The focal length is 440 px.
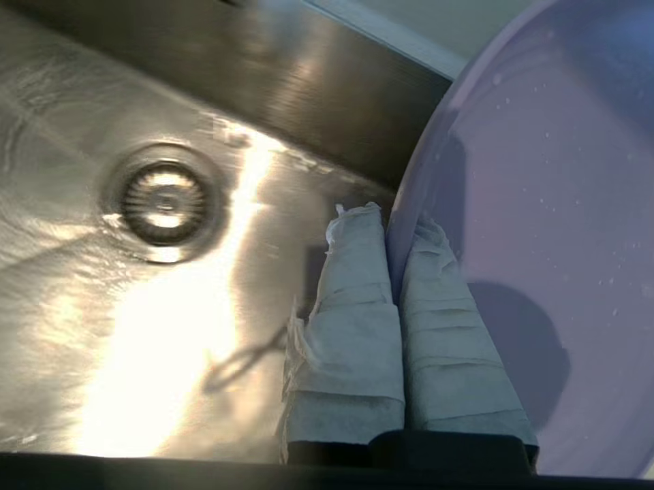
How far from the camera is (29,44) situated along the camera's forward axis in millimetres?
406

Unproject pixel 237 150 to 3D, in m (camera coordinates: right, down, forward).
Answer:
(-0.087, -0.093, 0.434)

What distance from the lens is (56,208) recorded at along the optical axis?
391 mm

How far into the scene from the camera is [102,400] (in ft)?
1.254

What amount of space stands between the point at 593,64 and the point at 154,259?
36.2 cm

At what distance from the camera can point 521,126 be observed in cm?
15.8

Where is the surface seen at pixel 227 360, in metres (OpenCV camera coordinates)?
(-0.091, 0.106, 0.404)

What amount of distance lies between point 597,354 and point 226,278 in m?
0.311

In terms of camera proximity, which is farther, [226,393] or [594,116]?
[226,393]

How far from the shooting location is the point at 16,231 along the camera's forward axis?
382mm

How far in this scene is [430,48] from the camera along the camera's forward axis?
0.266 metres

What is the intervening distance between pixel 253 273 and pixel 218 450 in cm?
16.1

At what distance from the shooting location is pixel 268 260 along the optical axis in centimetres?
41.9

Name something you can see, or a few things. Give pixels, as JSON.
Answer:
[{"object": "lilac plate", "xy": [589, 224]}]

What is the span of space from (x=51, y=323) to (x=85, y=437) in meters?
0.102

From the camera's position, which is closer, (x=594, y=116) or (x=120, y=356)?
(x=594, y=116)

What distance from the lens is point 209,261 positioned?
0.411 metres
